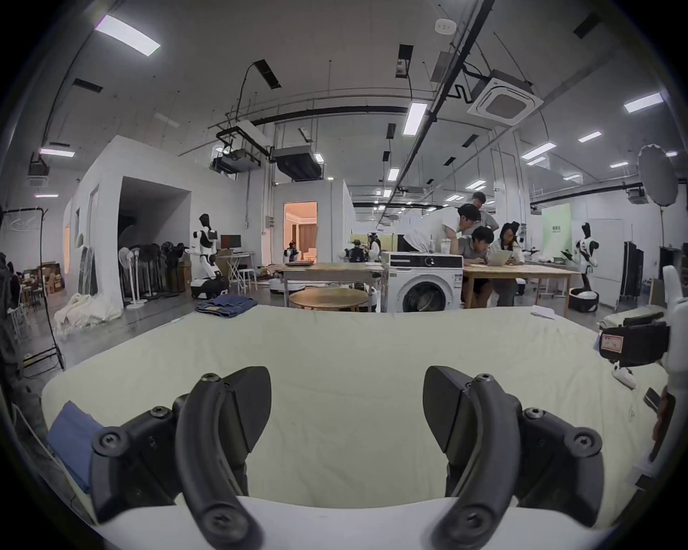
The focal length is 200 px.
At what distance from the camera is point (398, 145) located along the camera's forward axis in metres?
6.867

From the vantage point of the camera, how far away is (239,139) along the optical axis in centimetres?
442.9

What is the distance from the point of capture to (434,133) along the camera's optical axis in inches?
225.49

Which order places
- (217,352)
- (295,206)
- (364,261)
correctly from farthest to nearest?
(295,206) > (364,261) > (217,352)

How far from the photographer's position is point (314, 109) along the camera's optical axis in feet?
10.361

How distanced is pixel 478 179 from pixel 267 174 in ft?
24.066

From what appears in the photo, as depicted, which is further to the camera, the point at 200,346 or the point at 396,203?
the point at 396,203

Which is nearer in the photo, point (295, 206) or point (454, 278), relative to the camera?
point (454, 278)

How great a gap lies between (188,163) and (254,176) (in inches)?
90.85

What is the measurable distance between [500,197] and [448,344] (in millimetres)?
7111

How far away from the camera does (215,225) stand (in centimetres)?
461.4

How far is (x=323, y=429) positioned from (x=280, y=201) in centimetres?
685.0

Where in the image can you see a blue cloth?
[70, 439]

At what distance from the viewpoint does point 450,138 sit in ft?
19.239

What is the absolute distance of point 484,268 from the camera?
1.506 meters

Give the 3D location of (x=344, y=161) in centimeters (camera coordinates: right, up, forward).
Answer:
(-0.6, 498.8, 804.6)

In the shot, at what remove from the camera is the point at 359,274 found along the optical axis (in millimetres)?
1604

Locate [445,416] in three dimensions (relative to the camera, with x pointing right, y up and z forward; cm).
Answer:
(5.7, -7.9, 8.8)
